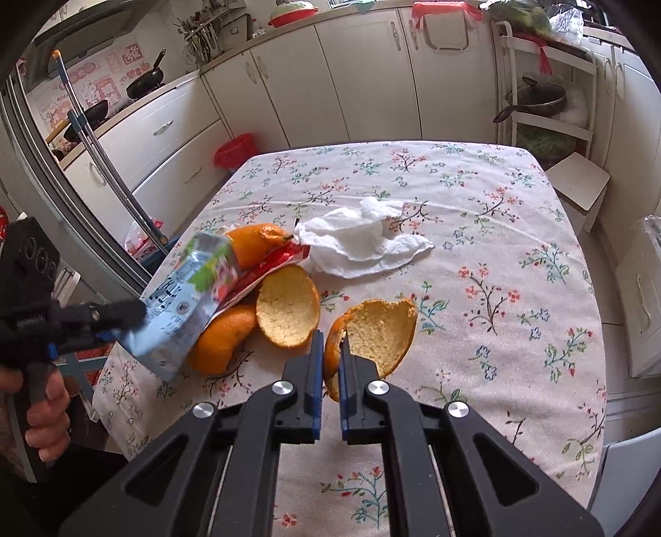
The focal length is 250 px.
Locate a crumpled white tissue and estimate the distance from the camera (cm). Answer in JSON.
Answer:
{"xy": [360, 239], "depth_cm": 21.2}

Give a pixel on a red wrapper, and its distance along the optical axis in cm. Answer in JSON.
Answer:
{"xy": [273, 269], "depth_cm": 20.5}

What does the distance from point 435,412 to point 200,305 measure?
166 mm

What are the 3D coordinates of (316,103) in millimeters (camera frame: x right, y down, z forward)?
(-68, -851, 1036)

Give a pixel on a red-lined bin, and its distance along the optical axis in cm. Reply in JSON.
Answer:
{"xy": [233, 151], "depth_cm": 116.0}

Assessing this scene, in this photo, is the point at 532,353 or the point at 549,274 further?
the point at 549,274

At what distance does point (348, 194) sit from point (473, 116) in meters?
0.990

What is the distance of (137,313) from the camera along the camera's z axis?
138 mm

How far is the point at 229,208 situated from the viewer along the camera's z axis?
341mm

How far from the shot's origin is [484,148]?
0.275 meters

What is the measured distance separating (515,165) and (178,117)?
1.442 metres

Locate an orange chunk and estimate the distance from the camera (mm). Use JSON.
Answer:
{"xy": [223, 338], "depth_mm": 173}

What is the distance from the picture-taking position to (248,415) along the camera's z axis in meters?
0.063

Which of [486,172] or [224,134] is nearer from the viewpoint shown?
[486,172]

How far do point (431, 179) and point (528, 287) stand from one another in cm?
16.6

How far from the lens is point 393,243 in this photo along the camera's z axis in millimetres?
208

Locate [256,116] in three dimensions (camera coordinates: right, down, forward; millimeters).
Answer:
(-412, -896, 1169)

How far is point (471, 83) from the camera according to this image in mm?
682

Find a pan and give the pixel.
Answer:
(537,103)

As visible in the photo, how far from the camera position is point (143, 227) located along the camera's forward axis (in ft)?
2.034

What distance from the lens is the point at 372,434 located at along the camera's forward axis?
2.43 inches

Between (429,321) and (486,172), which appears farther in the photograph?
(486,172)

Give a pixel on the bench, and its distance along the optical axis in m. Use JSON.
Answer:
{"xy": [474, 289], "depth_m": 0.168}
